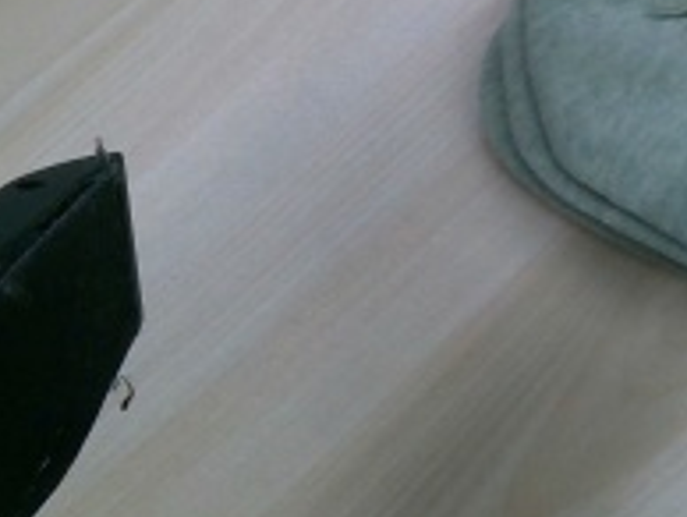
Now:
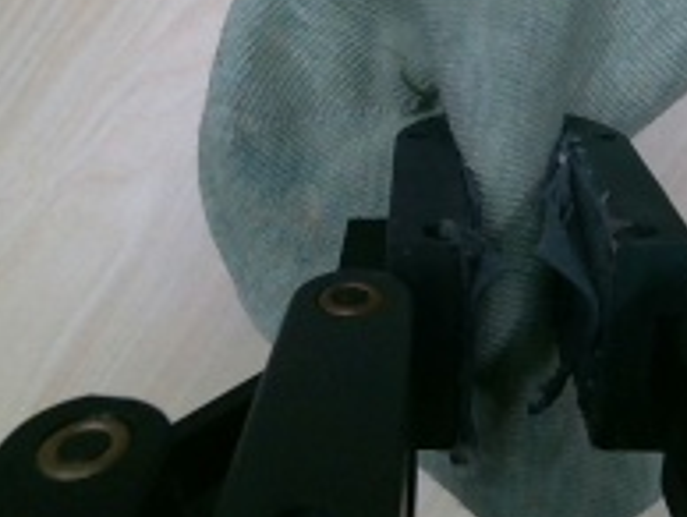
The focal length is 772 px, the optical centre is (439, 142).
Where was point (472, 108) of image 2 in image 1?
moved
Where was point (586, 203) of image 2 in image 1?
on the gripper
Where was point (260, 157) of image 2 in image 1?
moved
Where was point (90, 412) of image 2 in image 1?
on the gripper
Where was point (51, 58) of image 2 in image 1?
out of view
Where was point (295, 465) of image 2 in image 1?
on the gripper
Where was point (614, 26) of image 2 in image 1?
moved
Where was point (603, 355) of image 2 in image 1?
on the gripper
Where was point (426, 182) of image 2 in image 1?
on the gripper
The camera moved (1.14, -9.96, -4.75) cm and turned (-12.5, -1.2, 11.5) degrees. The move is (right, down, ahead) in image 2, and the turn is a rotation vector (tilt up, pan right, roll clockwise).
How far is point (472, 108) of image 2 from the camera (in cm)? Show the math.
Match in image 1: it moved, so can't triangulate
Estimated depth: about 9.4 cm
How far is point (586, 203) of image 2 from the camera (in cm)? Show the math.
Match in image 1: it moves with the camera, so can't triangulate
Estimated depth: about 9.0 cm
